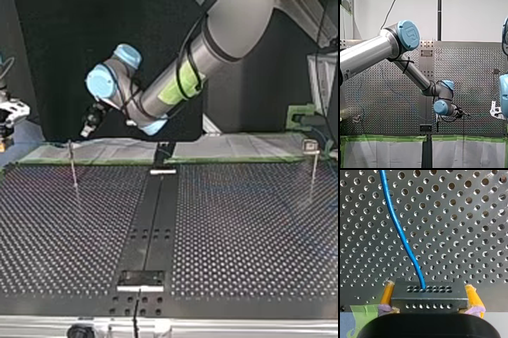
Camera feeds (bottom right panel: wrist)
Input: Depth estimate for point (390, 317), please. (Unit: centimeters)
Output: 8.6
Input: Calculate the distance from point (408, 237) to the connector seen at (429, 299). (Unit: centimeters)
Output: 20.9
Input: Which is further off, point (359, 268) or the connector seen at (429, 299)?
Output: point (359, 268)
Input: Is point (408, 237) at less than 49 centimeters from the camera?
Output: yes
